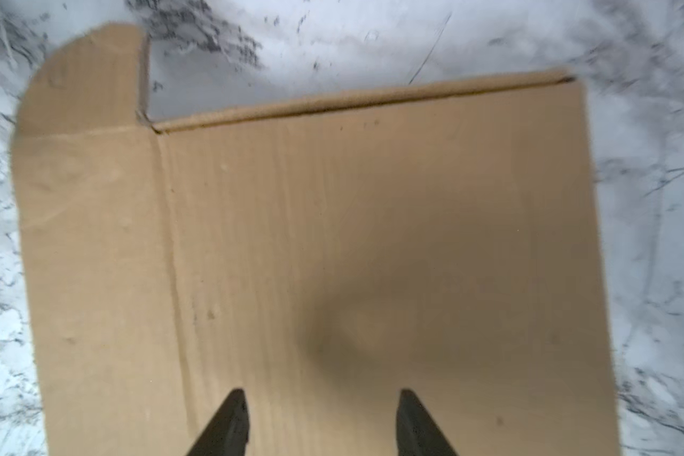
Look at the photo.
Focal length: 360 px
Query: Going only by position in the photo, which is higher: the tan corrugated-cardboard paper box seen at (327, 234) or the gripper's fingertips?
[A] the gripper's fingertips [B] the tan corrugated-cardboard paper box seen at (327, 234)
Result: [B]
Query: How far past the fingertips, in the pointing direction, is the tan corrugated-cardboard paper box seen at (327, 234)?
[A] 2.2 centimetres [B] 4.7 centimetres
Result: [B]
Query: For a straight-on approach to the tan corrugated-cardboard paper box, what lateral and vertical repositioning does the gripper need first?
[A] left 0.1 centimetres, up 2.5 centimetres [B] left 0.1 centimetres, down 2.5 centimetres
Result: [A]
